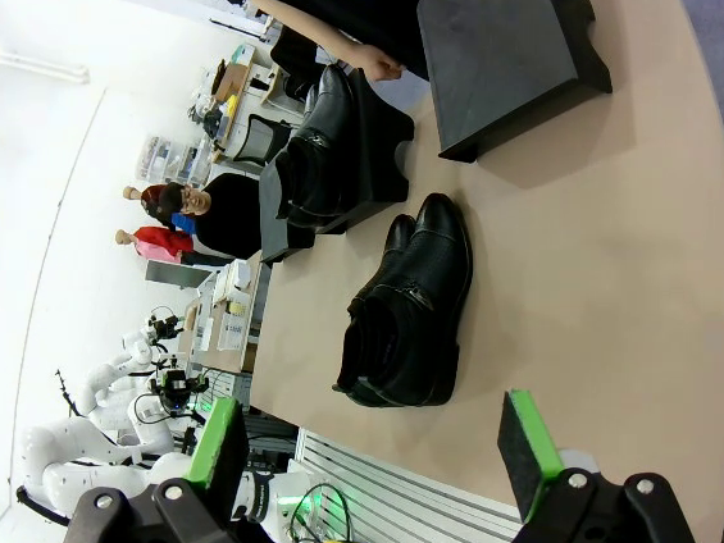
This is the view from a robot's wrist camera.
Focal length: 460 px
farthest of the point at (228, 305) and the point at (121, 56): The point at (121, 56).
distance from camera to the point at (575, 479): 0.1 m.
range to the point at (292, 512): 1.0 m.
